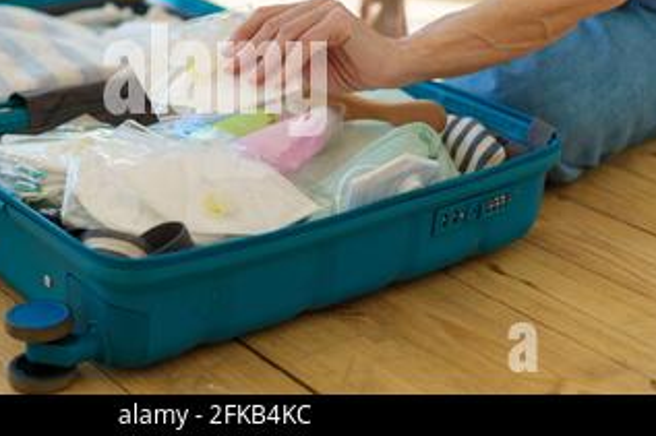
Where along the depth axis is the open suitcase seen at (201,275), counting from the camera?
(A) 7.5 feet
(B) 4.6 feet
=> (B)
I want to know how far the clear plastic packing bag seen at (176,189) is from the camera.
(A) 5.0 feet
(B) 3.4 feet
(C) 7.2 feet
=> (A)
